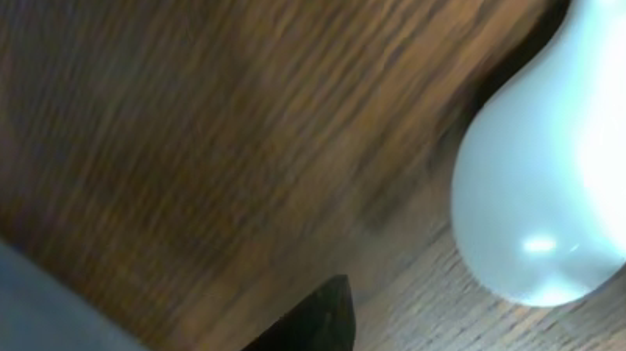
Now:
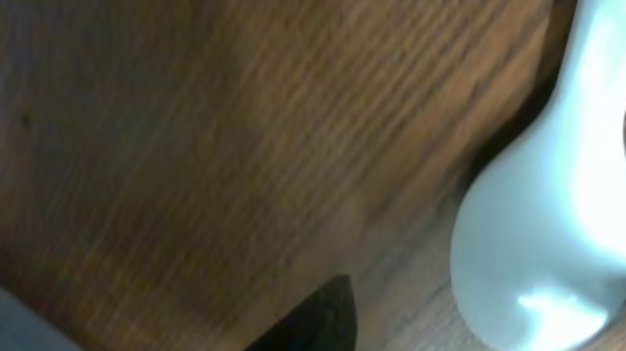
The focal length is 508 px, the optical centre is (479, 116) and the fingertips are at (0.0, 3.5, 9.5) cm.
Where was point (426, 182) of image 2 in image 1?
[425, 114]
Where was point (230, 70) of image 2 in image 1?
out of view
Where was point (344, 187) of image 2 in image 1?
[337, 120]
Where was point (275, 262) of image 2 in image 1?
[266, 203]
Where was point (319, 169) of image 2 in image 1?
[310, 100]
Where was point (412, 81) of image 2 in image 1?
[412, 1]
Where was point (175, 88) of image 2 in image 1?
[154, 9]
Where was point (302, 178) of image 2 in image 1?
[292, 111]
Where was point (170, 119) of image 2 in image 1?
[150, 46]
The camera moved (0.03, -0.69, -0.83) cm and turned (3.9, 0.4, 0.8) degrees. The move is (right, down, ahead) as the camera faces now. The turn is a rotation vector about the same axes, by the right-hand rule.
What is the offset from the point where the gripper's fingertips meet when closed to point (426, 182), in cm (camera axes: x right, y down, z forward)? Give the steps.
Match in image 1: (425, 114)
Lens distortion: small
With the camera's turn undone = (425, 114) rotated by (-3.9, -0.4, -0.8) degrees = (422, 149)
Disparity in y = 149 − 182 = -33 px
Pixels from centre = 149 − 116 = 33 px
Depth = (focal length × move down − pixels from centre × move ahead) / disparity = (508 × (-0.69) − 33 × (-0.83)) / (-33) = (-350.52 − (-27.39)) / (-33) = -323.13 / (-33) = 9.8 cm
Right of the camera = (x − centre x) × depth / focal length = (426 − 479) × 9.8 / 508 = -1.0 cm
Down from the camera = (y − centre y) × depth / focal length = (182 − 116) × 9.8 / 508 = 1.3 cm
Offset = (right, down, depth) − fingertips = (-1.0, 1.3, 9.8) − (0.0, 3.5, 9.5) = (-1.0, -2.2, 0.3) cm
If I closed now, would that point be between the fingertips? no
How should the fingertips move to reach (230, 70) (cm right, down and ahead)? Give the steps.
Match in image 1: out of view, so can't triangulate
Estimated depth ≈ 10.2 cm
Right of the camera = (x − centre x) × depth / focal length = (230 − 479) × 10.2 / 508 = -5.0 cm
Down from the camera = (y − centre y) × depth / focal length = (70 − 116) × 10.2 / 508 = -0.9 cm
Offset = (right, down, depth) − fingertips = (-5.0, -0.9, 10.2) − (0.0, 3.5, 9.5) = (-5.0, -4.4, 0.7) cm
If I closed now, would that point be between the fingertips? no
